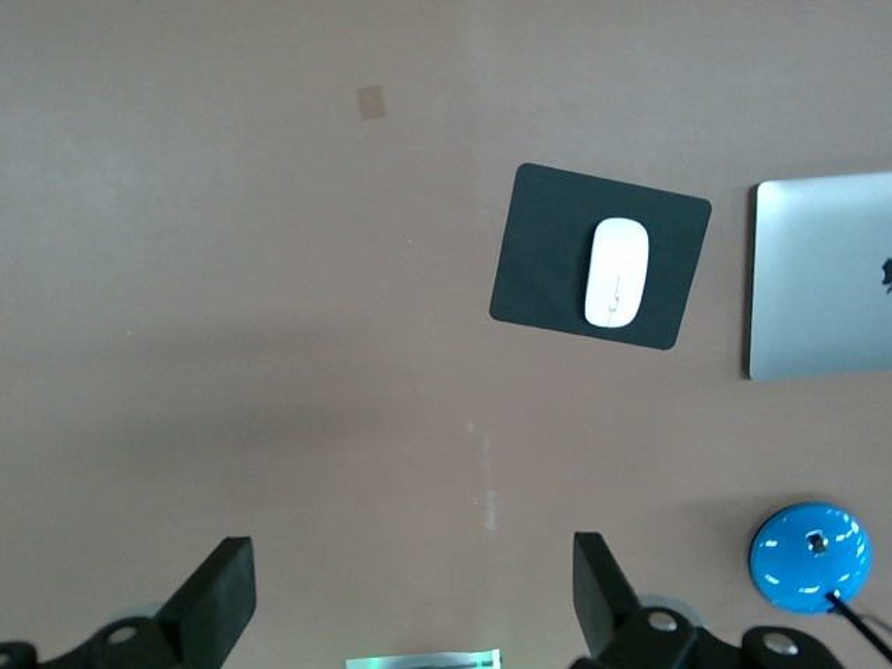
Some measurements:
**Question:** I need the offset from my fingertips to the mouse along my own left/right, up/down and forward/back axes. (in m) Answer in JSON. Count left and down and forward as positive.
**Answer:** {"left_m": -0.180, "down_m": -0.097, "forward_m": 0.398}

